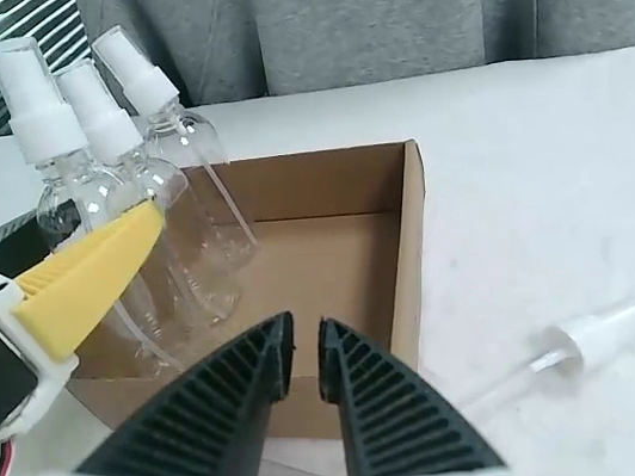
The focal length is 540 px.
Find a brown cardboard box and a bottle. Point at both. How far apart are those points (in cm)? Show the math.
Brown cardboard box: at (336, 215), depth: about 36.5 cm
Bottle: at (113, 135), depth: about 24.1 cm
Gap in the image plane: about 10.5 cm
Depth gap = 36.5 - 24.1 = 12.4 cm
Total distance = sqrt(gap in the image plane^2 + depth gap^2) = sqrt(10.5^2 + 12.4^2) = 16.2 cm
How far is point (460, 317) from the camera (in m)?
0.288
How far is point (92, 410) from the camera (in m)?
0.261
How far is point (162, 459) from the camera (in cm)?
8.4
